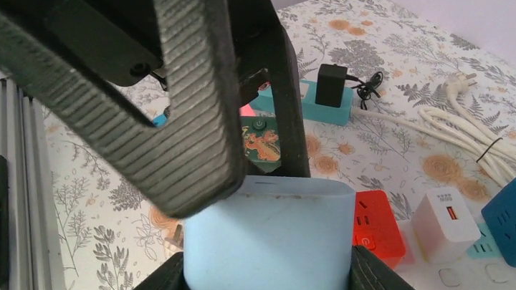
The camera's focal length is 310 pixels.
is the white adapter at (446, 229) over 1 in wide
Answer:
yes
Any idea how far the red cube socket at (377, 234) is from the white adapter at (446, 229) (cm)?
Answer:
Close to 6.1 cm.
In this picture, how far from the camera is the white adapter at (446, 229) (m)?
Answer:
0.249 m from the camera.
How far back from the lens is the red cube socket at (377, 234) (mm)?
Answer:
Approximately 239 mm.
